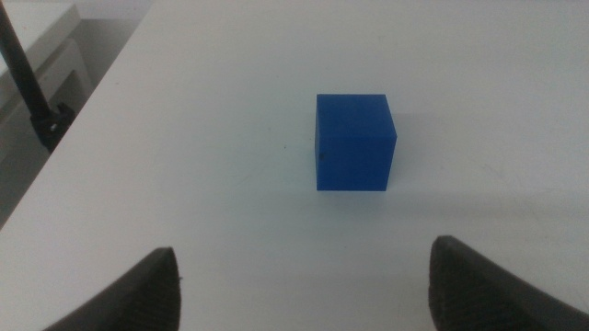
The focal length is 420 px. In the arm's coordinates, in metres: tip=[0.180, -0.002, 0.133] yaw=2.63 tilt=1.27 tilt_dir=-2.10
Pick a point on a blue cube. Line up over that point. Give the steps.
Blue cube: pixel (355, 142)
Where the gripper would land: below the image
Offset right in the image ≈ 0.035 m
Offset up in the image ≈ 0.133 m
Image right, in the arm's axes = (cos(yaw), sin(yaw)) = (cos(2.63), sin(2.63)) = (-0.872, 0.490)
Image up, in the arm's axes = (-sin(yaw), cos(yaw)) = (-0.490, -0.872)
Move = offset right × image right + offset up × image up = 0.035 × (-0.872, 0.490) + 0.133 × (-0.490, -0.872) = (-0.096, -0.099) m
Goal = tip + move = (0.180, -0.002) + (-0.096, -0.099) = (0.084, -0.101) m
Distance to move = √((-0.096)² + (-0.099)²) = 0.138 m
Lined up before moving (within 0.02 m)? 0.138 ≥ 0.02, so no
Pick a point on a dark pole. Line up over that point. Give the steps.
Dark pole: pixel (27, 83)
Where the gripper would land: below the image
Offset right in the image ≈ -0.270 m
Offset up in the image ≈ 0.317 m
Image right, in the arm's axes = (cos(yaw), sin(yaw)) = (cos(2.63), sin(2.63)) = (-0.872, 0.490)
Image up, in the arm's axes = (-sin(yaw), cos(yaw)) = (-0.490, -0.872)
Move = offset right × image right + offset up × image up = -0.270 × (-0.872, 0.490) + 0.317 × (-0.490, -0.872) = (0.080, -0.409) m
Goal = tip + move = (0.180, -0.002) + (0.080, -0.409) = (0.260, -0.411) m
Distance to move = √(0.080² + (-0.409)²) = 0.417 m
Lined up before moving (within 0.02 m)? 0.417 ≥ 0.02, so no
